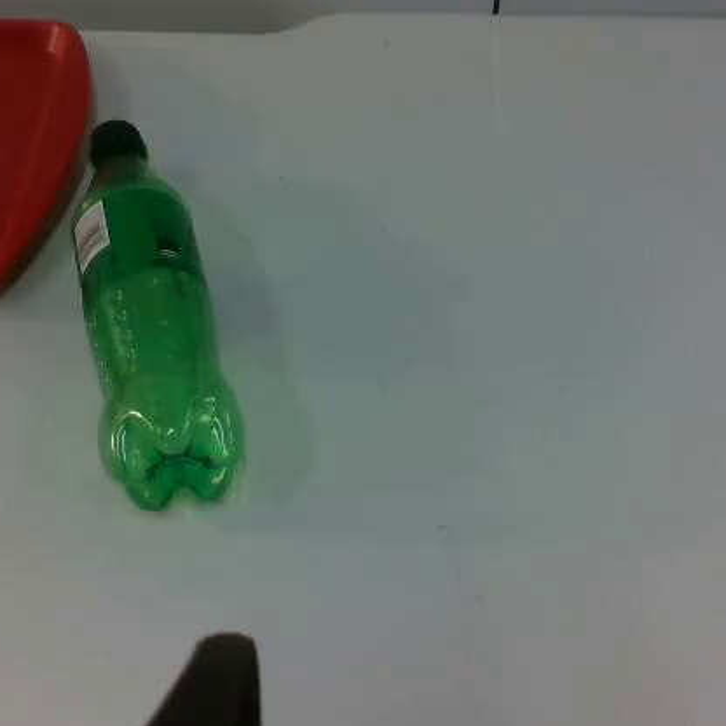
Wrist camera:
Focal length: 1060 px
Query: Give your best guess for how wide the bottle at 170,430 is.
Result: About 59 mm.
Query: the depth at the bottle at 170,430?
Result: About 448 mm.
